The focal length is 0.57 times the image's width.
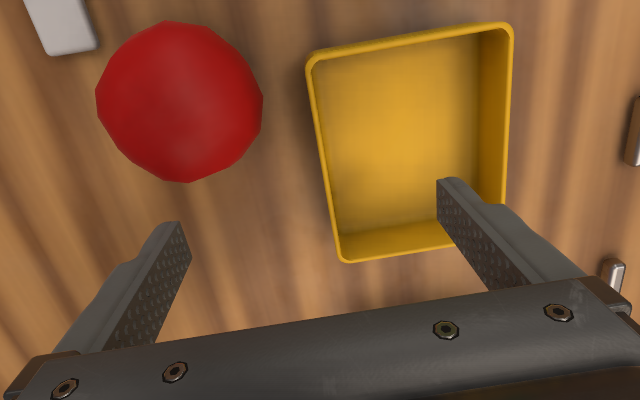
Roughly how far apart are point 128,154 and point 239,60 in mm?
66

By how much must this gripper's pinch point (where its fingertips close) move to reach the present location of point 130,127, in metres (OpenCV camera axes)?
(-0.074, -0.038, -0.010)

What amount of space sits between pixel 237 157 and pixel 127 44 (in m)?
0.065

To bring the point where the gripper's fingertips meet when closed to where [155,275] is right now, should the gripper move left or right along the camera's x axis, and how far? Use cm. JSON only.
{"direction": "left", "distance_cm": 5.4}

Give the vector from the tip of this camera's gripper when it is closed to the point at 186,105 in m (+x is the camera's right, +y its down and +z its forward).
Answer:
(-0.050, -0.047, -0.014)

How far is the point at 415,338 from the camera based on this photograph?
6.7 cm

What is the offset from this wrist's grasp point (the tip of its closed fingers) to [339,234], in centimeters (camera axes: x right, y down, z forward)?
(1.7, 1.4, 8.4)

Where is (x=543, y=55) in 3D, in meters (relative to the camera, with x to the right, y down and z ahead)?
(0.129, -0.083, 0.214)

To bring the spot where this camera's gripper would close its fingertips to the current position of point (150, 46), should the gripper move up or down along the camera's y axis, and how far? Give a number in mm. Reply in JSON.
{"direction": "up", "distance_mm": 70}

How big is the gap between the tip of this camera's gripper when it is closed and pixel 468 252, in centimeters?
6.6

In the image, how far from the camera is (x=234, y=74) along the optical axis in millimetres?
160

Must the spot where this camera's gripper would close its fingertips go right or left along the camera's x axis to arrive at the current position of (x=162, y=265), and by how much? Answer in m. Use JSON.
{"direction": "left", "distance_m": 0.054}

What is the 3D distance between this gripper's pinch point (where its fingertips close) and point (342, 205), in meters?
0.084

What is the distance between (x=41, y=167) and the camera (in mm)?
229

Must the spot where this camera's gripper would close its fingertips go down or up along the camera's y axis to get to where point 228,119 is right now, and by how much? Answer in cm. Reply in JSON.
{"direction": "up", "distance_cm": 4.3}

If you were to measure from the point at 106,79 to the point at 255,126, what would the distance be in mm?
64

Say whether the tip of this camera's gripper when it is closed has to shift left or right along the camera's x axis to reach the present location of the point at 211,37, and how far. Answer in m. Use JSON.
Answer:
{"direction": "left", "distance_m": 0.044}

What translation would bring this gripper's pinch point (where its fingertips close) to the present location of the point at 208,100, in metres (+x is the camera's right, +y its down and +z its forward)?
(-0.041, -0.049, -0.012)

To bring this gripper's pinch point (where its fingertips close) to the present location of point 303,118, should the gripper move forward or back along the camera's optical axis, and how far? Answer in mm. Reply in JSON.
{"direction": "forward", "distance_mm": 60}

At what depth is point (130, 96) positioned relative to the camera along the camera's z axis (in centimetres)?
14.8
